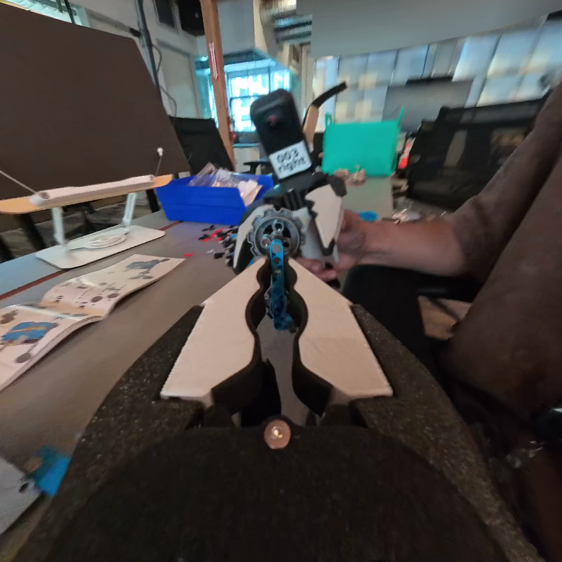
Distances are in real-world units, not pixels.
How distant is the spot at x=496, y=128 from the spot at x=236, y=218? 1292 mm
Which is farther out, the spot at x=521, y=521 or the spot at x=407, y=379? the spot at x=521, y=521
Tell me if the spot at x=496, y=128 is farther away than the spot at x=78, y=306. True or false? true
